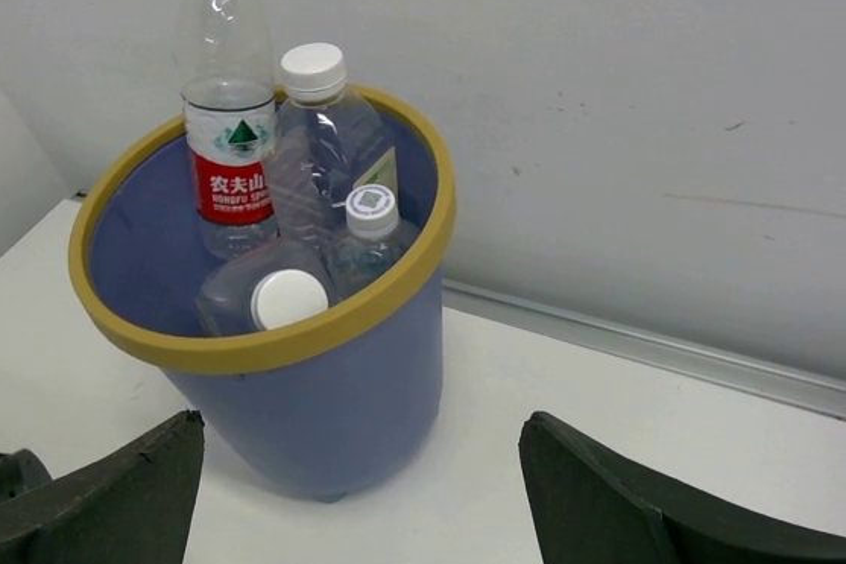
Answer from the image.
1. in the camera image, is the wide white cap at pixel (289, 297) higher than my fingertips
Yes.
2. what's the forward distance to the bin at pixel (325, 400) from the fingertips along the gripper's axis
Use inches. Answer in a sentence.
The forward distance from the fingertips along the gripper's pointing direction to the bin at pixel (325, 400) is 5.3in.
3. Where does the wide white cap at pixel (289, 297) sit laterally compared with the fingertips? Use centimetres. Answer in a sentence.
The TCP must translate sideways to align with the wide white cap at pixel (289, 297), by 4.0cm left.
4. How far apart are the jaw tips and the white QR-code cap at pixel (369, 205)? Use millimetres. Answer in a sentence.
The white QR-code cap at pixel (369, 205) sits 221mm from the gripper's fingertips.
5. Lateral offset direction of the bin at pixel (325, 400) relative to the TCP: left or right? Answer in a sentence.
In this image, the bin at pixel (325, 400) sits on the gripper's left.
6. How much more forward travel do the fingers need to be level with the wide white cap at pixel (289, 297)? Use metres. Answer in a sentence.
The axial distance from the jaws to the wide white cap at pixel (289, 297) is 0.144m.
